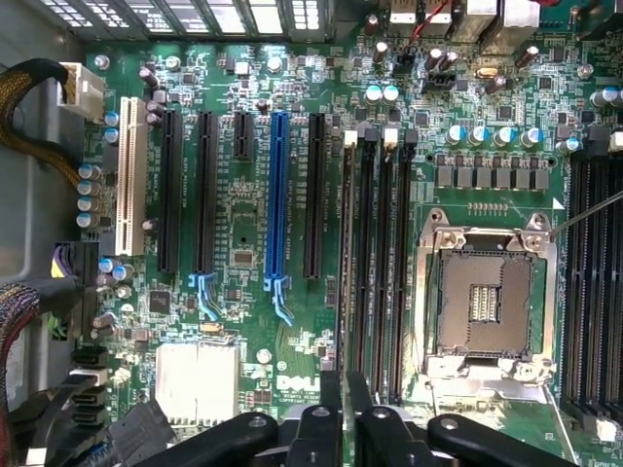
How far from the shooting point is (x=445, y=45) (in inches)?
8.36

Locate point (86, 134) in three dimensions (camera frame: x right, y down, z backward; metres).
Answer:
(-0.131, -0.060, -0.221)

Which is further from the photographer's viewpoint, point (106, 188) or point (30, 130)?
point (106, 188)

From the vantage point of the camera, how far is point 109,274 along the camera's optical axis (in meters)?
0.216

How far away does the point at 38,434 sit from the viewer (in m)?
0.178

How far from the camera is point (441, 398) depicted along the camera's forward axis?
21.5cm

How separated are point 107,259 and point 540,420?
260 mm

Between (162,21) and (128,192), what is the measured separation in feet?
0.304

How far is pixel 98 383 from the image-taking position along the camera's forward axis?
0.215 m

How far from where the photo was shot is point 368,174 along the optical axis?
8.35 inches

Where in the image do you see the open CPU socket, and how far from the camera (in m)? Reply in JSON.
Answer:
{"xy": [484, 301], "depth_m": 0.212}

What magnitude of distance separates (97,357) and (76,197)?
0.306ft

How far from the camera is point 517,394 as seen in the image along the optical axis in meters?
0.200

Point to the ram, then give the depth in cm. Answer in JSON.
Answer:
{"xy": [347, 273], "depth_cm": 21.4}

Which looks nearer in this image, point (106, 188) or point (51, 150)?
point (51, 150)

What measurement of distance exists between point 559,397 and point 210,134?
243 millimetres

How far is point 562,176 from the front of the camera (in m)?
0.210

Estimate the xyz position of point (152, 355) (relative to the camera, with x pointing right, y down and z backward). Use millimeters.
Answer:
(-92, 69, -222)
